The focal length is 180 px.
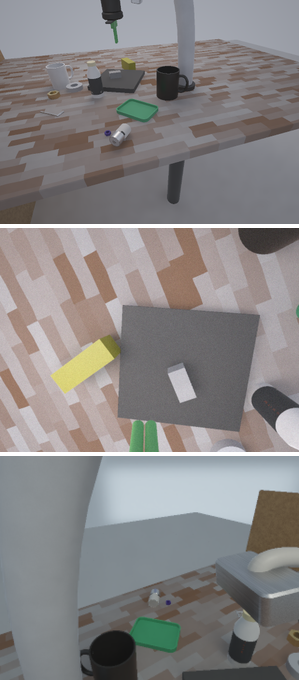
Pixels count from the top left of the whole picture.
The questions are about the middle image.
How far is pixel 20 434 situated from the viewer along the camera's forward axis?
0.372 metres

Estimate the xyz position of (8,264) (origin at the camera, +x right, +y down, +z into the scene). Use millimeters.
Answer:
(-253, -134, 314)

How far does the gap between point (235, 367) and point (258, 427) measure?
13.6cm

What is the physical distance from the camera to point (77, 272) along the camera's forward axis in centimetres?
30.6

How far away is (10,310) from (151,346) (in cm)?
27.4

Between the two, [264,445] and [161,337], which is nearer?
[161,337]

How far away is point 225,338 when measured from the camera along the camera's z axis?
0.931 feet

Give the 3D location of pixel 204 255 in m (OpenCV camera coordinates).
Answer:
(0.088, -0.138, 0.284)

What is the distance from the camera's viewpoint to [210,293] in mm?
293

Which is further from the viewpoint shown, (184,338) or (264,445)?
(264,445)

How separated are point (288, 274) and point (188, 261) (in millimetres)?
158

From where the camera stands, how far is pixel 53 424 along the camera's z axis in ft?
1.183

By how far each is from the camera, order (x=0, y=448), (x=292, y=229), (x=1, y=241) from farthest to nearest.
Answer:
(x=0, y=448)
(x=1, y=241)
(x=292, y=229)

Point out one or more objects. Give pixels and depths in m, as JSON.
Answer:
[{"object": "bottle", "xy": [276, 411], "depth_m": 0.240}, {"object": "block", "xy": [86, 363], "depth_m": 0.277}, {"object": "box", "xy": [204, 358], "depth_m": 0.292}]

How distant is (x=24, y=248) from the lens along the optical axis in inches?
12.08

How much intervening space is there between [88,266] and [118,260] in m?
0.054

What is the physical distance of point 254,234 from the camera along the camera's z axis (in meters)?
0.241

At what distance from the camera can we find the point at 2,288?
1.058 feet
